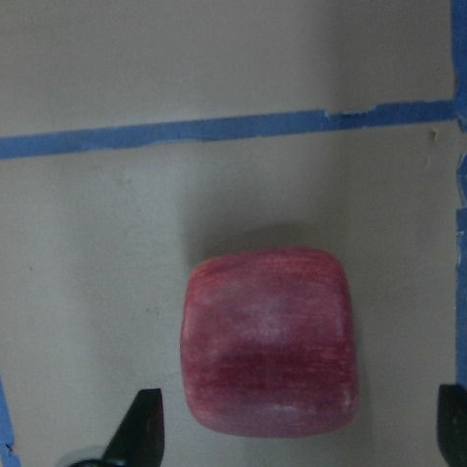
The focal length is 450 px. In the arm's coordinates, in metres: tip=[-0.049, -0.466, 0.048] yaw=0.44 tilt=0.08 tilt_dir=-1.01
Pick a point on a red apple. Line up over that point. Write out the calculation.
Red apple: pixel (267, 342)
Going straight down, the gripper lands at: (297, 395)
Error right in the picture ≈ -0.011 m
Error up in the picture ≈ 0.019 m
Picture right, in the arm's axes = (cos(yaw), sin(yaw)) = (cos(0.44), sin(0.44)) = (0.905, 0.426)
Picture up, in the arm's axes = (-sin(yaw), cos(yaw)) = (-0.426, 0.905)
Move = error right · picture right + error up · picture up = -0.011 · (0.905, 0.426) + 0.019 · (-0.426, 0.905) = (-0.018, 0.013) m
New position = tip + move = (-0.049, -0.466) + (-0.018, 0.013) = (-0.067, -0.453) m
Distance to move = √((-0.018)² + 0.013²) = 0.022 m
Lined up before the move (within 0.02 m)? 0.022 ≥ 0.02, so no
